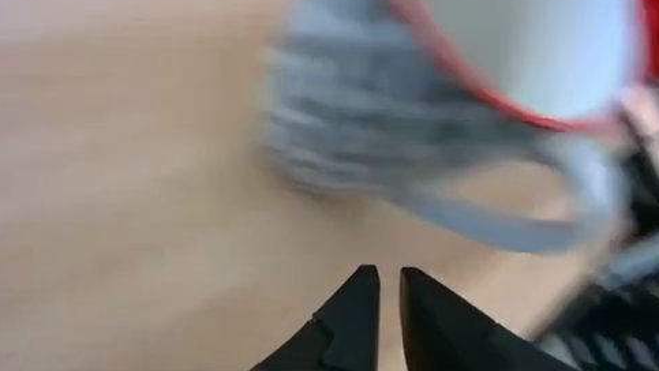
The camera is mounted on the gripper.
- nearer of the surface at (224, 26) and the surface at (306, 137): The surface at (306, 137)
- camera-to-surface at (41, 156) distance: 0.14 m
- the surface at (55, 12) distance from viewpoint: 0.15 m
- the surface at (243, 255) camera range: 0.16 m
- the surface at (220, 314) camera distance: 0.15 m
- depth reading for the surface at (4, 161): 0.14 m
